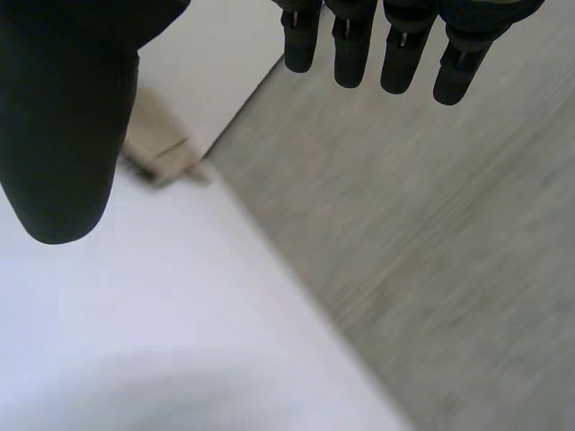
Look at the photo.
Which object, the cardboard box located at (158, 143) or the spot at pixel (195, 109), has more distance to the camera?
spot at pixel (195, 109)
Which object, the spot at pixel (553, 123) or the spot at pixel (199, 89), has more distance to the camera?
spot at pixel (199, 89)
Which object, the spot at pixel (218, 116) or the spot at pixel (159, 186), has more distance to the camera?
spot at pixel (218, 116)
Which object, the spot at pixel (452, 243) or the spot at pixel (250, 87), has more distance to the camera?
spot at pixel (250, 87)
Estimate the real-world distance between the spot at pixel (199, 89) and the cardboard box located at (158, 143). (Unit: cm) Just the number.
29.3
